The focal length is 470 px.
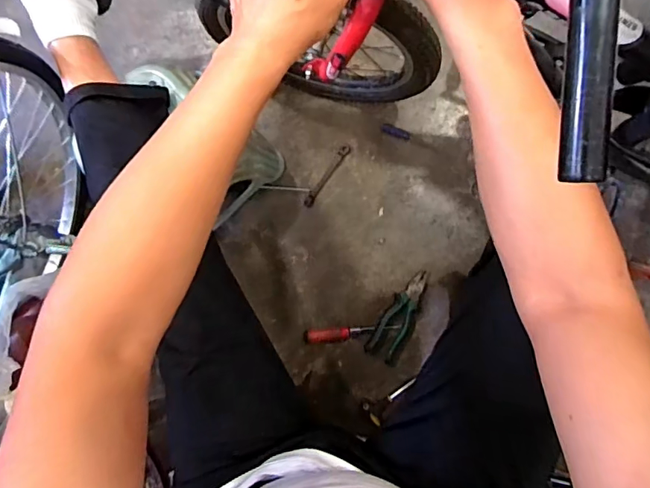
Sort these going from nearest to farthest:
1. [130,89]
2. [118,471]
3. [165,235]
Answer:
[118,471], [165,235], [130,89]

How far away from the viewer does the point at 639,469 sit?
263 millimetres

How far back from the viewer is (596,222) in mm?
350

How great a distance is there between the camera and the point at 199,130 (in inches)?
12.91

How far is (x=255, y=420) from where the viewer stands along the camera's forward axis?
24.00 inches

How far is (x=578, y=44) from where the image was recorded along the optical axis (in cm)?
22.5

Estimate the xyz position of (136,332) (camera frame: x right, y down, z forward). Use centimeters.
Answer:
(-13.1, 6.2, 32.5)

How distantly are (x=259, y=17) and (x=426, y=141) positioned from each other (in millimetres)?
646

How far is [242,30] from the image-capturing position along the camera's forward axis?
33.9 centimetres

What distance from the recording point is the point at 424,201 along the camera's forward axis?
934 millimetres

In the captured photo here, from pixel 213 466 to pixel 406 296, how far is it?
1.561 feet

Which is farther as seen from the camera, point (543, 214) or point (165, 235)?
point (543, 214)

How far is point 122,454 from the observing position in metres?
0.275

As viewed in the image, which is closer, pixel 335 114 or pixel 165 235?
pixel 165 235

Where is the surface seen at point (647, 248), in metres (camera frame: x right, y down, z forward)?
(0.610, 0.008, 0.896)

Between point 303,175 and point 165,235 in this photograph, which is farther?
point 303,175

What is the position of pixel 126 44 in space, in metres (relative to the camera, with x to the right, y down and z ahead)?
(-0.410, -0.413, 0.966)

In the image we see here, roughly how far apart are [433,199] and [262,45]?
0.656 meters

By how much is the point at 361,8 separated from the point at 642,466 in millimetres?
494

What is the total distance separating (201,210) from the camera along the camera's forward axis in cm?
33.6

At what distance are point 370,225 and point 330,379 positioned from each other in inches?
12.47

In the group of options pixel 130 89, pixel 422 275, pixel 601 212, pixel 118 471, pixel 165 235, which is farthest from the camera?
pixel 422 275

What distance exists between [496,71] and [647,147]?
602mm
